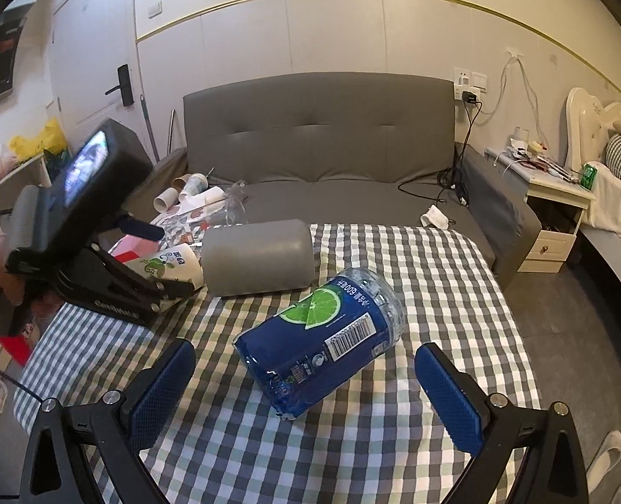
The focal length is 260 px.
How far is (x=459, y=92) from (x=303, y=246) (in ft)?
3.565

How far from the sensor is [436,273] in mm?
274

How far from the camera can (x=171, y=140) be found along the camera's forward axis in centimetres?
112.8

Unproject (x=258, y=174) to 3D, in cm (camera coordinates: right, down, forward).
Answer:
(-21.7, -32.8, 106.9)

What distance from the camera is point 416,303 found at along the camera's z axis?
0.241m

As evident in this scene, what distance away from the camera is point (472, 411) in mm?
58

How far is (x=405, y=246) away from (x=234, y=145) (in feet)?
3.117

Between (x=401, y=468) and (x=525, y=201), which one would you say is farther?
(x=525, y=201)

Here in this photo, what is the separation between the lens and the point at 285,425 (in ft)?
0.515

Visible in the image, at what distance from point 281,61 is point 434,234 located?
1000 millimetres

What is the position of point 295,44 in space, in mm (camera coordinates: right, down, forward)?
(-59, -862, 840)

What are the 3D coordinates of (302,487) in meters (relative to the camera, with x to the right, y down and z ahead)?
(-0.005, 0.150, 0.118)

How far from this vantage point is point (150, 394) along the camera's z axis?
0.207ft

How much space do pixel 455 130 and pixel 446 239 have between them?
88.7 centimetres

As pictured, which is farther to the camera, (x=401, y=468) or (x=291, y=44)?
(x=291, y=44)

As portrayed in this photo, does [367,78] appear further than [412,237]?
Yes

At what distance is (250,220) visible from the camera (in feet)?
2.668

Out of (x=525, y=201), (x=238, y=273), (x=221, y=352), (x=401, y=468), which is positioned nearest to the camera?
(x=401, y=468)

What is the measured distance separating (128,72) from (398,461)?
5.563ft

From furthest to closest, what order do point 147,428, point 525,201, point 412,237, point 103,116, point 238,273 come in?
point 103,116
point 525,201
point 412,237
point 238,273
point 147,428

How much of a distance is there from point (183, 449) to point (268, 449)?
0.066m

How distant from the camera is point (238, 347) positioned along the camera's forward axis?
14.5 cm

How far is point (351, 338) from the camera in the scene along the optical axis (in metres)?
0.154
